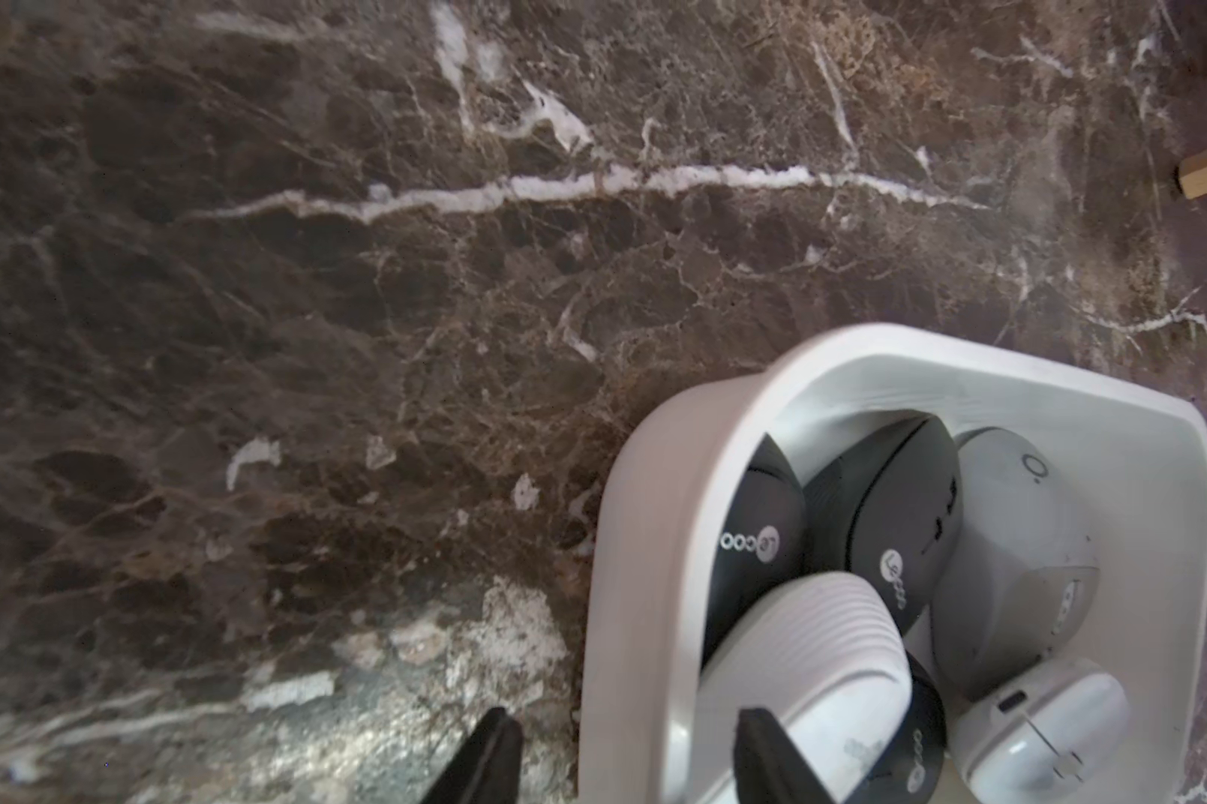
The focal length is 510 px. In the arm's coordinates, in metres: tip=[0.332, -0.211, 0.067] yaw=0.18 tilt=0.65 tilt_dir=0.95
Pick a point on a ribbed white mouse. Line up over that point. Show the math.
Ribbed white mouse: at (804, 669)
Going straight down, the gripper lands at: (629, 733)
Offset right in the picture ≈ 0.044 m
Offset up in the picture ≈ 0.002 m
Picture right, in the arm's axes = (cos(yaw), sin(yaw)) = (cos(0.18), sin(0.18)) = (0.984, 0.179)
Picture up, in the arm's axes = (-sin(yaw), cos(yaw)) = (-0.179, 0.984)
Move = offset right × picture right + offset up × picture up = 0.044 × (0.984, 0.179) + 0.002 × (-0.179, 0.984) = (0.043, 0.010) m
Goal = tip + move = (0.332, -0.211) + (0.043, 0.010) = (0.375, -0.201) m
Distance to move = √(0.043² + 0.010²) = 0.044 m
Lined up to begin with (within 0.02 m)? 0.044 ≥ 0.02, so no
